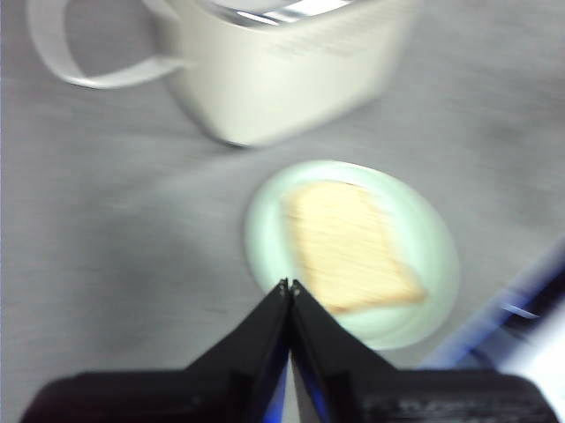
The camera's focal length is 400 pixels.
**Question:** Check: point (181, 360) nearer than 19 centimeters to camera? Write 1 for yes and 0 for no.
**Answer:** 0

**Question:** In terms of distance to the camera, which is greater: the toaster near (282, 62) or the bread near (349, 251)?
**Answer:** bread

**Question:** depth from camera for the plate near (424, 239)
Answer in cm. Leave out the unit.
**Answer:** 44.2

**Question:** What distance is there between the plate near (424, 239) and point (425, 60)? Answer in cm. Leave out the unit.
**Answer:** 31.0

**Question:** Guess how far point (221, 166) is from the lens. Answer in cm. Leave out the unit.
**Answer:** 45.9

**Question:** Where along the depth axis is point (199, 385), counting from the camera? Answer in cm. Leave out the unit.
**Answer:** 5.4

